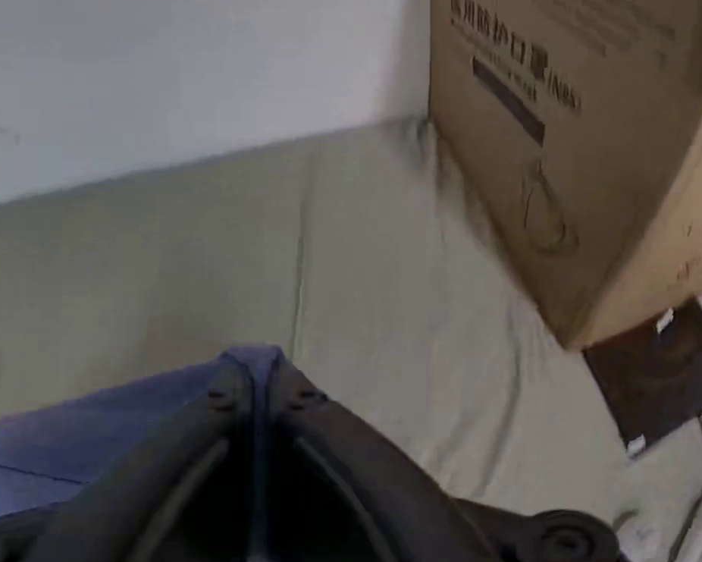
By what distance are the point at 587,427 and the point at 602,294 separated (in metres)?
0.173

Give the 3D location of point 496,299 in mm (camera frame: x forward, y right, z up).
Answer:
(623, 215, -33)

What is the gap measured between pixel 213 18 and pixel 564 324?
2.459 feet

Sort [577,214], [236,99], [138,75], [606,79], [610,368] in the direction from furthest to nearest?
1. [236,99]
2. [138,75]
3. [610,368]
4. [577,214]
5. [606,79]

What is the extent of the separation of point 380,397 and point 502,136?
0.414m

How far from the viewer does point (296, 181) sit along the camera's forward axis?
784 mm

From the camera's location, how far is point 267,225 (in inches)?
28.32

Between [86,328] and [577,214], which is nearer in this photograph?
[577,214]

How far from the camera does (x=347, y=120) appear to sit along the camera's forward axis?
0.876m

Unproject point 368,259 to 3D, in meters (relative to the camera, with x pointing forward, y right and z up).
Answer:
(0.672, 0.027, 0.032)

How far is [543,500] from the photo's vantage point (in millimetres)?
455

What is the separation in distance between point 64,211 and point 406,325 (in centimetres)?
71.5

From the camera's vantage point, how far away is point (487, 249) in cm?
67.9

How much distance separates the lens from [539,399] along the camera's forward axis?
0.531m

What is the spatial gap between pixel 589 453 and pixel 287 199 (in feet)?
2.041

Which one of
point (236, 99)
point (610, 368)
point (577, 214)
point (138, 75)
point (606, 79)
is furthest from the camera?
point (236, 99)

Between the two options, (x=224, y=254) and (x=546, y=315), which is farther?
(x=224, y=254)

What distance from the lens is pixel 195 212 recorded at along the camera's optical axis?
29.23 inches

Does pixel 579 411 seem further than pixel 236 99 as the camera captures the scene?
No

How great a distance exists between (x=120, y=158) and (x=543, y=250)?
82.1 cm

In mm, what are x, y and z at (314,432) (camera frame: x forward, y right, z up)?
(83, -6, -30)

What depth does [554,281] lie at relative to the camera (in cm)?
56.7

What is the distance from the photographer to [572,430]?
50.3cm
